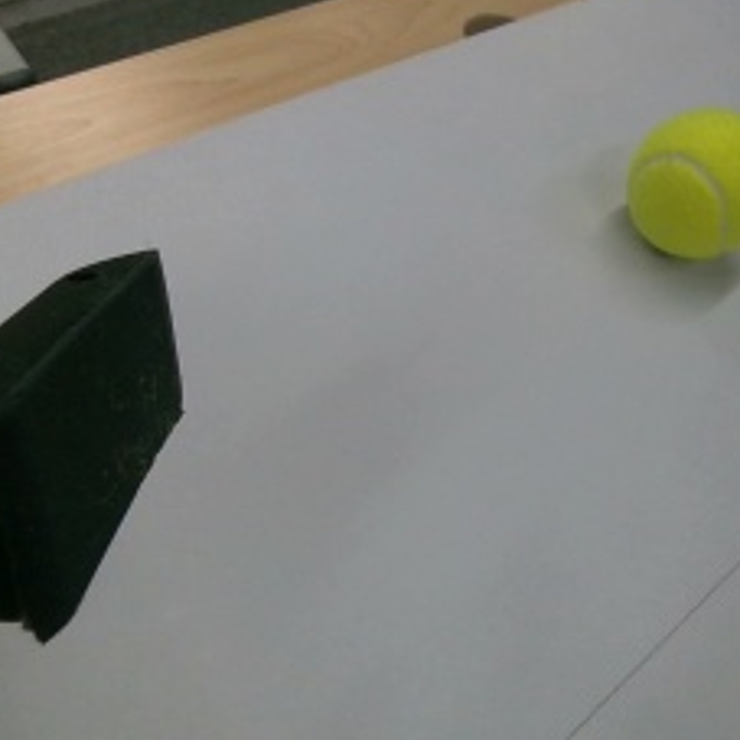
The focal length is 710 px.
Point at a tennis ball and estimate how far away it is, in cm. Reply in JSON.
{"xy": [705, 164], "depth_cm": 29.5}
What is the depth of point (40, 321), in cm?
7.7
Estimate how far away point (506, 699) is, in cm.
22.0
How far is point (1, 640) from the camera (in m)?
0.21
